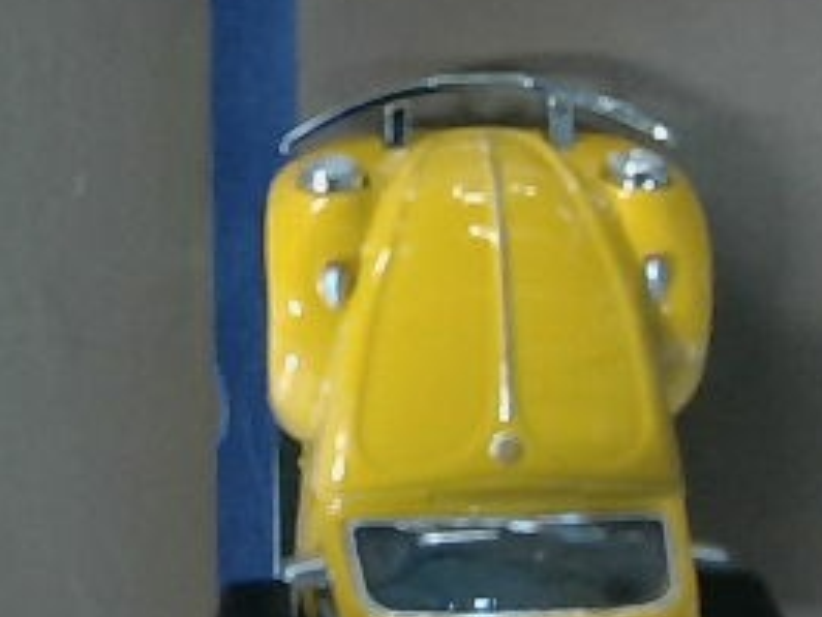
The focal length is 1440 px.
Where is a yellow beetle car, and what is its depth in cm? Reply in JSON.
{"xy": [488, 268], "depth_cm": 14.5}
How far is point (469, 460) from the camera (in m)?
0.139
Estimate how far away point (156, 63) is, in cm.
17.1
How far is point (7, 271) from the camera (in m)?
0.172
